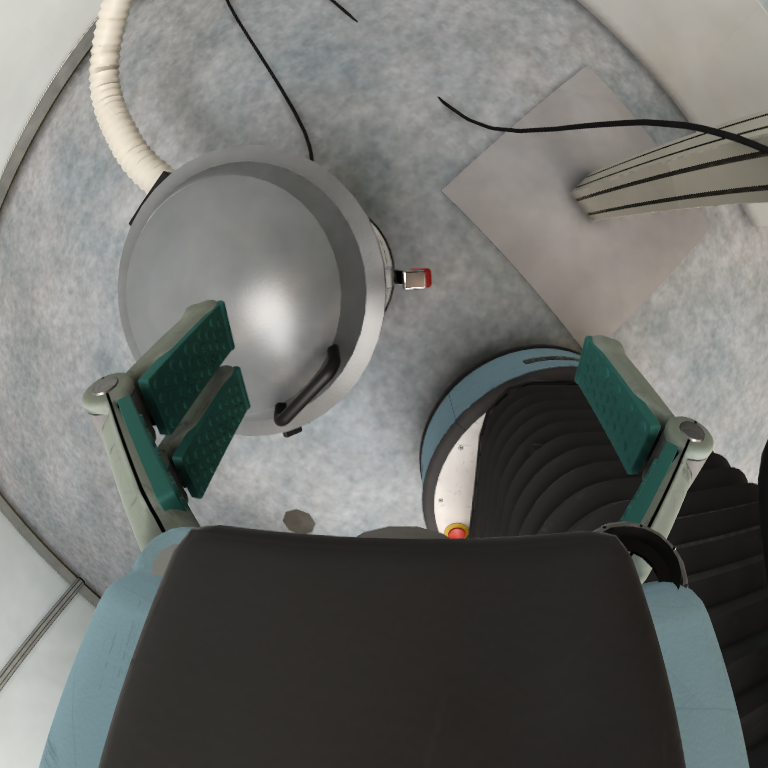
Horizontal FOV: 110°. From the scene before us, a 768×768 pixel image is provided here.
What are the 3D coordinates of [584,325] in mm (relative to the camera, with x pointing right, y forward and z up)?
(452, 816, 132)

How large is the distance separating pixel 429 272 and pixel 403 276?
3.9 cm

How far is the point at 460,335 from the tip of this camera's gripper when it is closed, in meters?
0.740

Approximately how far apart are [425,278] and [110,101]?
1.908ft

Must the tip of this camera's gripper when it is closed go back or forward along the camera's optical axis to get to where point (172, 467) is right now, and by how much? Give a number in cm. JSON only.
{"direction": "back", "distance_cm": 2.9}

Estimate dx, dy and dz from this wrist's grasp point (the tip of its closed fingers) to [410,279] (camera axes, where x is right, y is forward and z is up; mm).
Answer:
(17, 230, 88)

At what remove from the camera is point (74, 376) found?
94.5 centimetres

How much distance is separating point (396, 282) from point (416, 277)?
0.093 m

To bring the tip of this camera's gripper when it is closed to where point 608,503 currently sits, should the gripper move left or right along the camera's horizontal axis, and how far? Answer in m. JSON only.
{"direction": "right", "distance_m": 0.198}

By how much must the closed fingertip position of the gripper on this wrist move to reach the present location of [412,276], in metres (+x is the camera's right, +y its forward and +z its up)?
(0.018, 0.229, 0.090)

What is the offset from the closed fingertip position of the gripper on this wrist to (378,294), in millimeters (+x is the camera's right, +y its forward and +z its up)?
(-13, 244, 76)

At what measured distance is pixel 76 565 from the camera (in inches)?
48.46

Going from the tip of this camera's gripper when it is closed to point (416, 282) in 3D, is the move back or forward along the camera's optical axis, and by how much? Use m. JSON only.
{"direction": "forward", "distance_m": 0.232}

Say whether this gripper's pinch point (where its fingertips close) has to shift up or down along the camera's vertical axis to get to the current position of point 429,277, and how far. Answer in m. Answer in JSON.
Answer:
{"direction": "up", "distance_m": 0.097}

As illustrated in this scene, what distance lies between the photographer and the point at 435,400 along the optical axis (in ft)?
2.946

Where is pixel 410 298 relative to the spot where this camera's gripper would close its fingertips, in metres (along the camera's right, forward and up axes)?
(0.048, 0.699, 0.172)

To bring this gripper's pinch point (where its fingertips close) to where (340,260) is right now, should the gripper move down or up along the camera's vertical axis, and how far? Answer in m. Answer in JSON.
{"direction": "up", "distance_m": 0.101}

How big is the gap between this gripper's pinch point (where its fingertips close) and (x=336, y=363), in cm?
21.5

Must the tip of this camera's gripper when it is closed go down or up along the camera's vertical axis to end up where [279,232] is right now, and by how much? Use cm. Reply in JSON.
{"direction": "up", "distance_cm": 12.2}

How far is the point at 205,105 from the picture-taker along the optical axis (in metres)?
0.709
